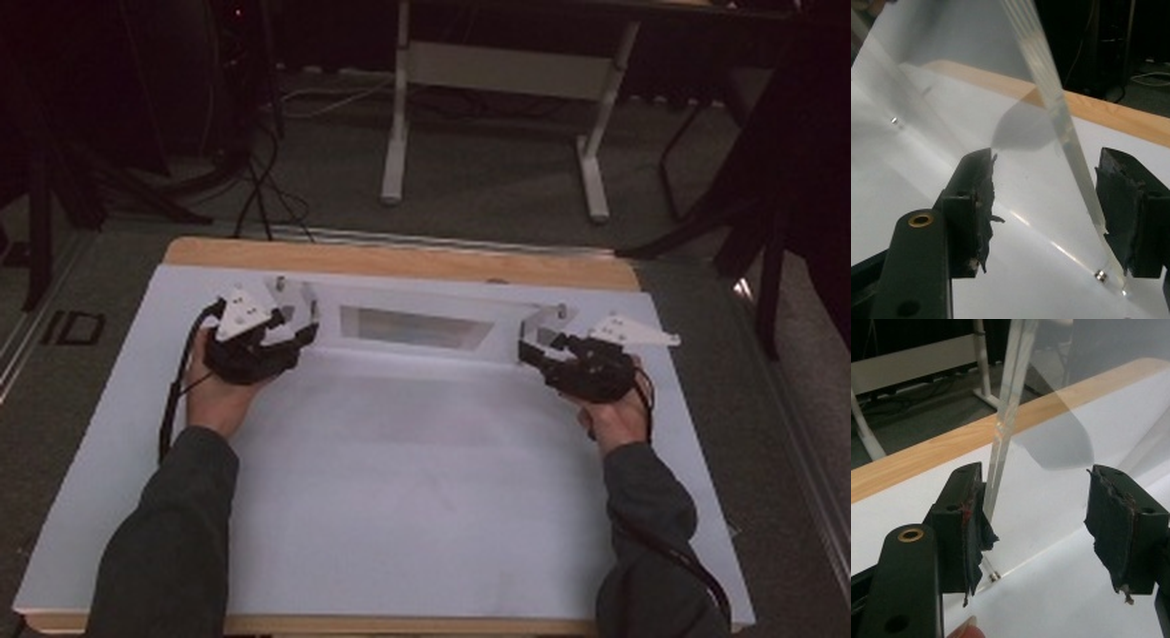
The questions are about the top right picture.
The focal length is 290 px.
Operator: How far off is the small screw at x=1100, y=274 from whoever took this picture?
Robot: around 18.6 cm
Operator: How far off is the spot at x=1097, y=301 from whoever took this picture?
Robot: around 17.3 cm
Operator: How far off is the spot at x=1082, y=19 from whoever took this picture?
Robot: around 138.0 cm
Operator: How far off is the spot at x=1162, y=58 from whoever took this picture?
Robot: around 192.3 cm
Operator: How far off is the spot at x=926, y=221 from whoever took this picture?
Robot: around 7.3 cm
